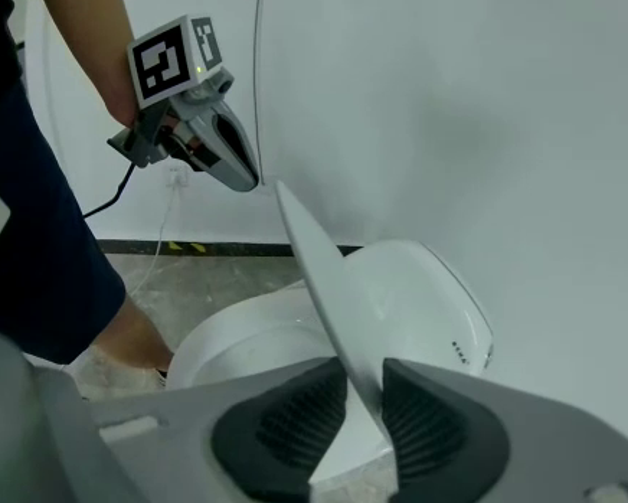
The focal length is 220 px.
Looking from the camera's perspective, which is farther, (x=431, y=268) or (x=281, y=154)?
(x=281, y=154)

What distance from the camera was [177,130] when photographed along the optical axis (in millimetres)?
194

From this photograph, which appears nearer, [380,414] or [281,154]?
[380,414]

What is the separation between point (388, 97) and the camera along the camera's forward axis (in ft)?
2.24

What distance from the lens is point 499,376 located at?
0.43 m

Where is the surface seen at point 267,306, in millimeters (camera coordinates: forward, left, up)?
(481, 105, -119)

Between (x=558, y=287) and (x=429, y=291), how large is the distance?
1.105 feet

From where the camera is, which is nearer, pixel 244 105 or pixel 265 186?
pixel 244 105

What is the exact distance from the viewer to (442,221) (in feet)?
2.27

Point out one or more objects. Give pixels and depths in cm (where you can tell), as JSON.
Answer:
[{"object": "thin white plastic toilet lid", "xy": [320, 293]}, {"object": "white oval toilet seat", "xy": [231, 337], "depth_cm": 42.2}]

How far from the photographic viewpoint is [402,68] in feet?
1.99

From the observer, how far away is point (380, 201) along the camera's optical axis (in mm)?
1045

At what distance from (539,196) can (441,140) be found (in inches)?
17.79

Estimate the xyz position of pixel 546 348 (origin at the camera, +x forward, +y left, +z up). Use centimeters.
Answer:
(31.4, -54.8, -24.6)

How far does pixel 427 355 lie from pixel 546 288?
350 millimetres

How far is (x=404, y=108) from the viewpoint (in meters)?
0.72

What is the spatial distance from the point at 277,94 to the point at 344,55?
25.8 cm

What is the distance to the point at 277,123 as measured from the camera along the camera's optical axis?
2.359 ft
